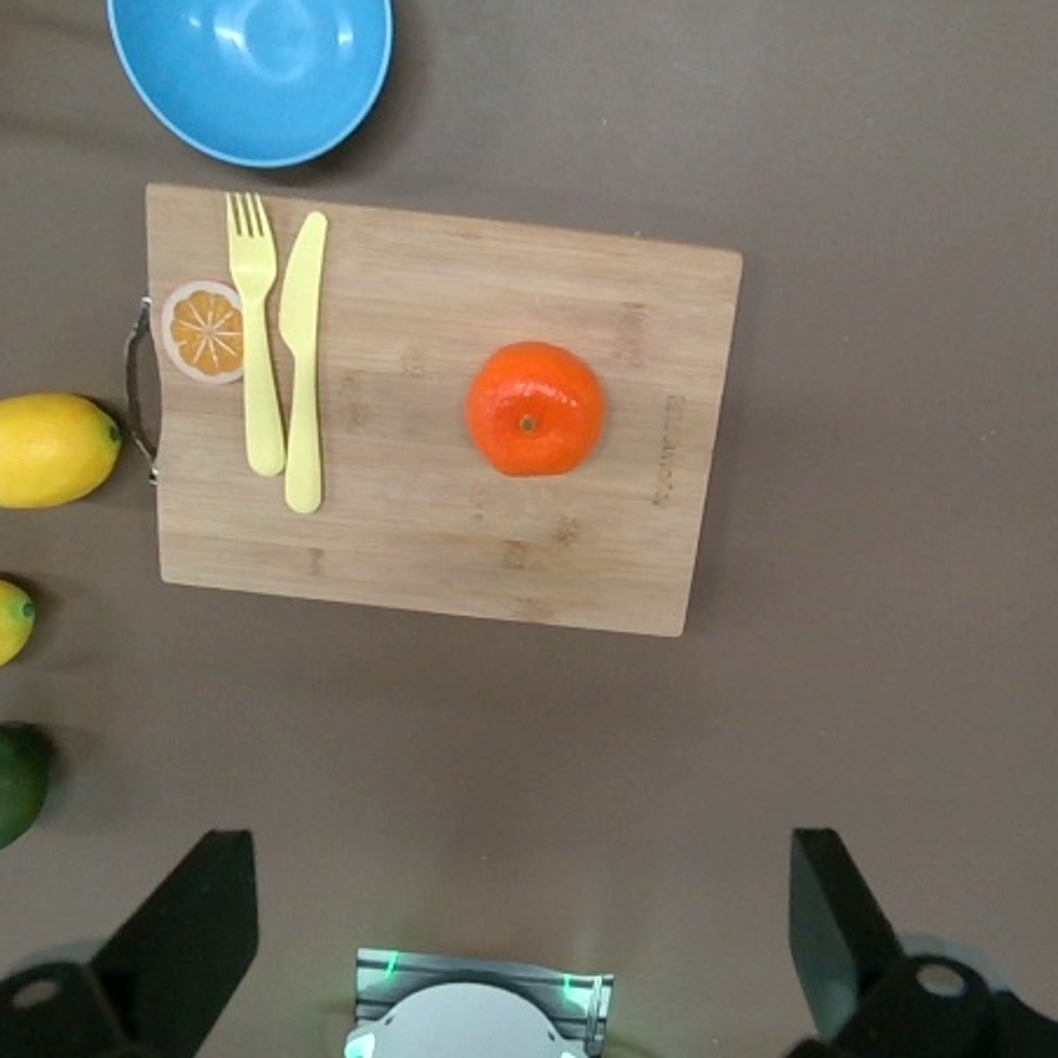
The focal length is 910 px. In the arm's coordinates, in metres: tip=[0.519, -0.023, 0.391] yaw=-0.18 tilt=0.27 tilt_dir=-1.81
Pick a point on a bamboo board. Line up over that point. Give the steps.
Bamboo board: at (417, 530)
Going straight down, the gripper lands at: (571, 403)
Offset right in the picture ≈ -0.098 m
Offset up in the picture ≈ -0.091 m
Picture right, in the arm's axes = (cos(yaw), sin(yaw)) = (cos(-0.18), sin(-0.18)) = (0.984, -0.179)
Picture up, in the arm's axes = (-sin(yaw), cos(yaw)) = (0.179, 0.984)
Move = offset right × picture right + offset up × picture up = -0.098 × (0.984, -0.179) + (-0.091) × (0.179, 0.984) = (-0.113, -0.072) m
Target = tip + move = (0.519, -0.023) + (-0.113, -0.072) = (0.406, -0.095) m
Length of the move = √((-0.113)² + (-0.072)²) = 0.134 m
Lined up before moving (within 0.02 m)? 0.134 ≥ 0.02, so no
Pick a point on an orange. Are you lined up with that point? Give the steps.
Orange: at (537, 403)
Going straight down, the gripper lands at: (571, 403)
Offset right in the picture ≈ -0.018 m
Offset up in the picture ≈ 0.001 m
Picture right, in the arm's axes = (cos(yaw), sin(yaw)) = (cos(-0.18), sin(-0.18)) = (0.984, -0.179)
Picture up, in the arm's axes = (-sin(yaw), cos(yaw)) = (0.179, 0.984)
Move = offset right × picture right + offset up × picture up = -0.018 × (0.984, -0.179) + 0.001 × (0.179, 0.984) = (-0.018, 0.004) m
Target = tip + move = (0.519, -0.023) + (-0.018, 0.004) = (0.501, -0.019) m
Length of the move = √((-0.018)² + 0.004²) = 0.018 m
Lined up (within 0.02 m)? 0.018 < 0.02, so yes
